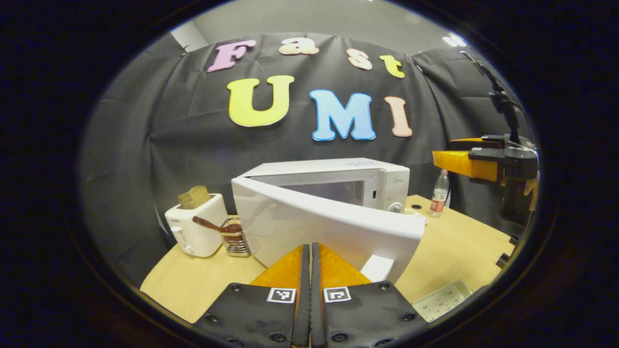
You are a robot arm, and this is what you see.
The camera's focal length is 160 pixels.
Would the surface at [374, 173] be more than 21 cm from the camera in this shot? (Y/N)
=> Y
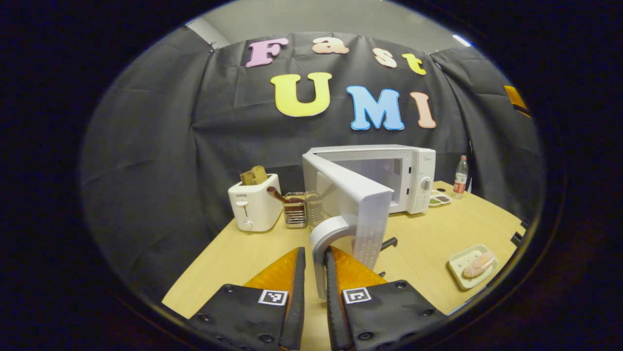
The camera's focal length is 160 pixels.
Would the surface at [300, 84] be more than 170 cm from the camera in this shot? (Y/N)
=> N
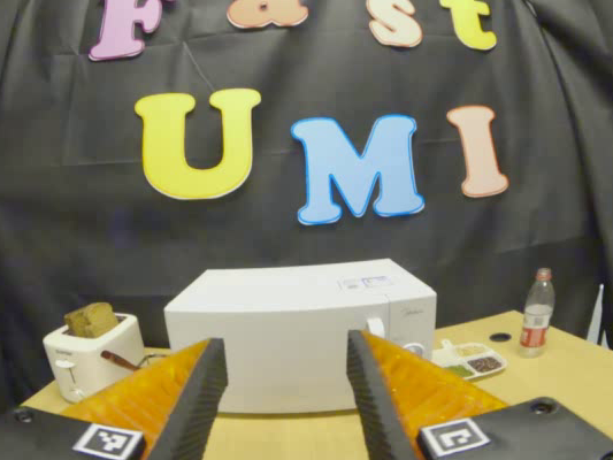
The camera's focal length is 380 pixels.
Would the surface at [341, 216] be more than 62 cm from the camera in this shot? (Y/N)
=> Y
